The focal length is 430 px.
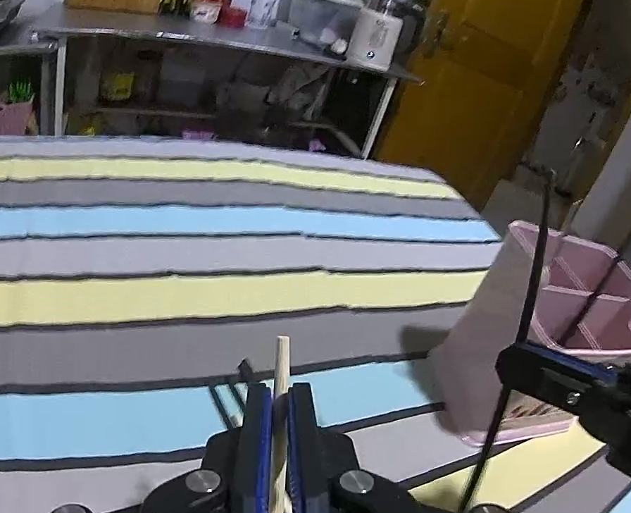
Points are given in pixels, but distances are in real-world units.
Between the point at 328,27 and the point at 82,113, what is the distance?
2.908 feet

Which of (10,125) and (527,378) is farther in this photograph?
(10,125)

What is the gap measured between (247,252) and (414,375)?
18.2cm

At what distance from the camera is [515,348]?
16.8cm

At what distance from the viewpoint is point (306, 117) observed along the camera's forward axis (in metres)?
1.628

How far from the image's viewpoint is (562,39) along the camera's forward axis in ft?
5.216

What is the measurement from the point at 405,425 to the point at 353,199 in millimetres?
317

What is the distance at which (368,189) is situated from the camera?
0.580 meters

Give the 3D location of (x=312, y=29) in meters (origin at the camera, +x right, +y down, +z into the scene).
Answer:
(0.001, -0.791, 1.365)

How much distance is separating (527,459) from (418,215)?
1.139ft

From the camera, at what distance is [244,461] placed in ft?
0.274

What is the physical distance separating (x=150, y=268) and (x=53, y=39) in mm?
915

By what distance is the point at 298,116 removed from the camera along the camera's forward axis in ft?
5.231

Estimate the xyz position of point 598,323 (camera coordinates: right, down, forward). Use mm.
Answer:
(246, 53, 313)

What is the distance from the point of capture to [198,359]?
0.283 m

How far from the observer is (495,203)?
2.775 metres

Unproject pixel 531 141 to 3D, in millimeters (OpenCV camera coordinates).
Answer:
(1806, -967, 3205)

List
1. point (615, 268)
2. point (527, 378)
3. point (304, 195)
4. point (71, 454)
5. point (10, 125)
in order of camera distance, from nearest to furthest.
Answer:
point (527, 378), point (71, 454), point (615, 268), point (304, 195), point (10, 125)

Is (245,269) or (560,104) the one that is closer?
(245,269)

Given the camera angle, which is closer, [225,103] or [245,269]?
[245,269]

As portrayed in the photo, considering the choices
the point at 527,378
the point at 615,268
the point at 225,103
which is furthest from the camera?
the point at 225,103

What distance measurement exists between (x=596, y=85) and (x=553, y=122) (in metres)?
0.688

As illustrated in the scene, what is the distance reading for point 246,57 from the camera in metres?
1.454
